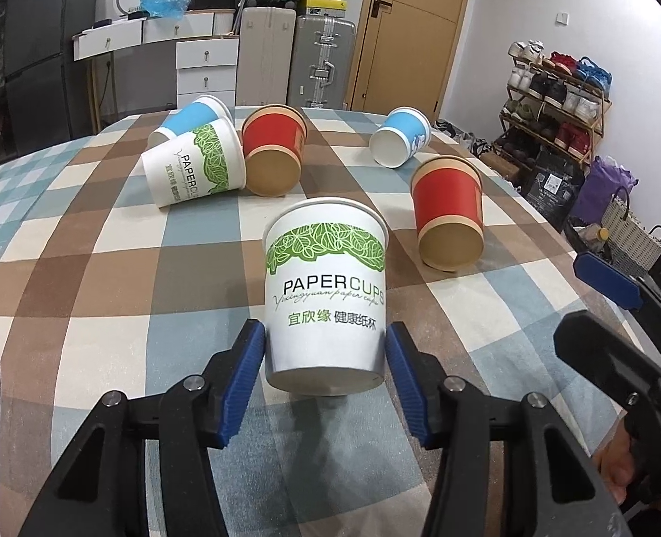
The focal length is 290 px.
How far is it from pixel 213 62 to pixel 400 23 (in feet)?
4.988

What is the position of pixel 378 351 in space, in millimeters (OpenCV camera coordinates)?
(20, 35, 117)

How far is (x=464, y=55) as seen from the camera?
1.872m

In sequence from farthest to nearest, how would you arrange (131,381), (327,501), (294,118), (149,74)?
(149,74)
(294,118)
(131,381)
(327,501)

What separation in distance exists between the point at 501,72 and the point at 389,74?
0.935 meters

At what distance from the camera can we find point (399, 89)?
2.085 metres

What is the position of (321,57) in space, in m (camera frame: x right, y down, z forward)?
(-0.050, -1.187, 1.331)

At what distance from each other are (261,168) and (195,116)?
118 millimetres

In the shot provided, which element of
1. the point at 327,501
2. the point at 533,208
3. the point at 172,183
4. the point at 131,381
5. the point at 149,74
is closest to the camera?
the point at 327,501

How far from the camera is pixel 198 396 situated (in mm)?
73

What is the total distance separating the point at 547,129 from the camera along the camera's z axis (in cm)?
120.6

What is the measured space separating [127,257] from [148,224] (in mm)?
42

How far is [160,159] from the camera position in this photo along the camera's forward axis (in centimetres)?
19.7

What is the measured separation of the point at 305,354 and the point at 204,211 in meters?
0.184

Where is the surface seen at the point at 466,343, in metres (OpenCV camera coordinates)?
(0.094, 0.053, 0.181)

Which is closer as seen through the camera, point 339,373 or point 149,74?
point 339,373

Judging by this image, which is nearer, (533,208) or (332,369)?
(332,369)

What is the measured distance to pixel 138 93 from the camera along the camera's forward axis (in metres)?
1.398

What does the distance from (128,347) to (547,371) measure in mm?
291

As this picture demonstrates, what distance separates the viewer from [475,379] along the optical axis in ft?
0.531

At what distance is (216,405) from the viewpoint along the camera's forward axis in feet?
0.241

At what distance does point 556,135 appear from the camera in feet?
3.803

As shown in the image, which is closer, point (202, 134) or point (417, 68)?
point (202, 134)
